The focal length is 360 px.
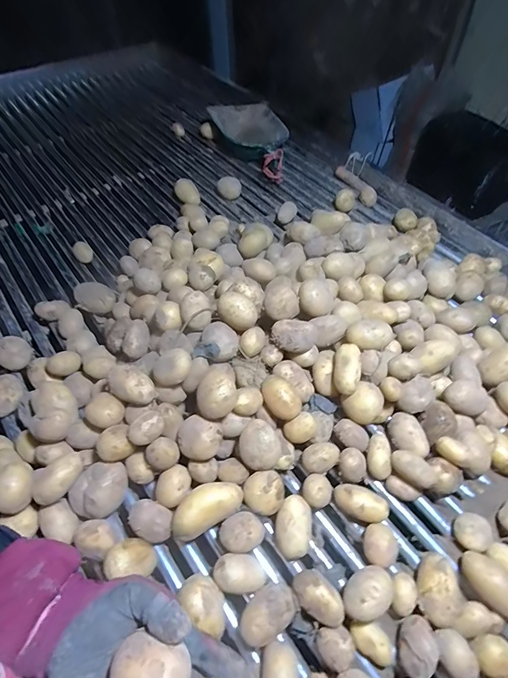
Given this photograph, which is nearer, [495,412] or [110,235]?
[495,412]

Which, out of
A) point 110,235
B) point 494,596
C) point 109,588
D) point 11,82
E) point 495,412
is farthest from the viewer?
point 11,82

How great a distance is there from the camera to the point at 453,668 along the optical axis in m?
0.369

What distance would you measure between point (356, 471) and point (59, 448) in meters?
0.384

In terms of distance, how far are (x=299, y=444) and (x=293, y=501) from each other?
8.1 cm

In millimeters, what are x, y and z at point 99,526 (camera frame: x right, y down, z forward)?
(-180, 220, 420)

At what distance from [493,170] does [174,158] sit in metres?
1.334

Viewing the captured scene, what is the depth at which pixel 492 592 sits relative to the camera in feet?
1.317

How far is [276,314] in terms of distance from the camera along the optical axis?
20.63 inches

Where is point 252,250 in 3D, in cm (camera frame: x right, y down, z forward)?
(-0.3, -17.3, 71.1)

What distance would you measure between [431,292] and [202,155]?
73.3 cm

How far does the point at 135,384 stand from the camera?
46.4 centimetres

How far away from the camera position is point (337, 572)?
1.423 ft

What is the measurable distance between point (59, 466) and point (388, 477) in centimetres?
42.2

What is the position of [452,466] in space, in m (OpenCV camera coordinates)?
(0.262, 0.168, 0.480)

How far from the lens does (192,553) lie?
44.6cm

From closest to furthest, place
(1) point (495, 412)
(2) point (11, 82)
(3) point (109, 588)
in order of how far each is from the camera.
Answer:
(3) point (109, 588)
(1) point (495, 412)
(2) point (11, 82)

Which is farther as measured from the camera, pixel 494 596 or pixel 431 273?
pixel 431 273

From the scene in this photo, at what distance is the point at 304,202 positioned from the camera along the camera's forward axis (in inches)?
34.92

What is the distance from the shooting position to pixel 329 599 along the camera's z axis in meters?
0.388

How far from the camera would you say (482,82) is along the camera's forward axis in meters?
1.857

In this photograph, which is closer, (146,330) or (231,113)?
(146,330)

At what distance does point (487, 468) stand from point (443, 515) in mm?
91
